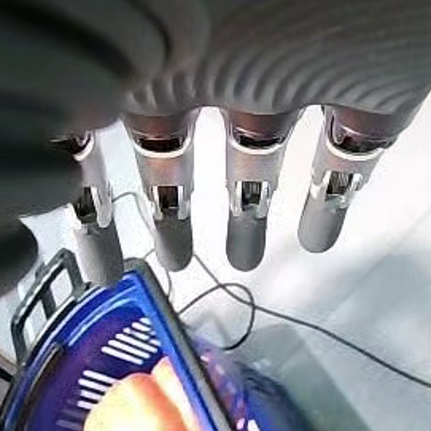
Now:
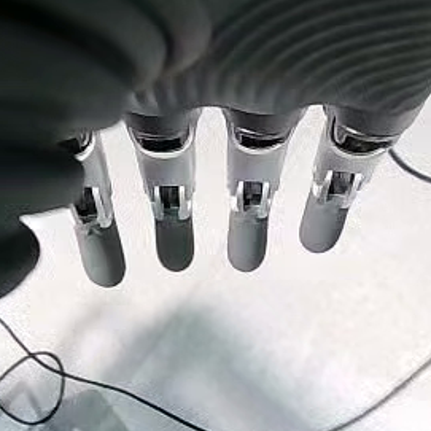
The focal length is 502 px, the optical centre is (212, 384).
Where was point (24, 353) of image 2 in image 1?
[214, 283]
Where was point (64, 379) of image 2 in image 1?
[254, 311]
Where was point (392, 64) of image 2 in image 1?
on the gripper
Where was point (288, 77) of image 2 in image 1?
on the gripper
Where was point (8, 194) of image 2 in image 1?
on the gripper
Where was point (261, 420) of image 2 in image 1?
out of view
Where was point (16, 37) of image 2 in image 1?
on the gripper
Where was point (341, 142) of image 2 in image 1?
on the gripper
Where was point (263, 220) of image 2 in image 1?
on the gripper
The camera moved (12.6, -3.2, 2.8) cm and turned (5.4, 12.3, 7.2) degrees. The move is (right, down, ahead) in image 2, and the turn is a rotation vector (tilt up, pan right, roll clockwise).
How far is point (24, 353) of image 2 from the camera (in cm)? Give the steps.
Same point in image 1: (214, 283)
Lens distortion: small
Corrected for the turn = (214, 283) rotated by (-5.4, -12.3, -7.2) degrees = (96, 337)
Disparity in x = 96 - 24 = 72 px
Pixels from centre = 96 - 212 = -116 px
Depth = (focal length * move right - pixels from centre * move ahead) / disparity = (502 * 12.6 - (-116) * 2.8) / 72 = (6325.2 - (-324.8)) / 72 = 6650 / 72 = 92.4 cm
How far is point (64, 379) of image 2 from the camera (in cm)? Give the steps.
Same point in image 1: (254, 311)
Lens distortion: small
Corrected for the turn = (254, 311) rotated by (-5.4, -12.3, -7.2) degrees = (140, 361)
Disparity in x = 140 - 64 = 76 px
Pixels from centre = 140 - 212 = -72 px
Depth = (focal length * move right - pixels from centre * move ahead) / disparity = (502 * 12.6 - (-72) * 2.8) / 76 = (6325.2 - (-201.6)) / 76 = 6526.8 / 76 = 85.9 cm
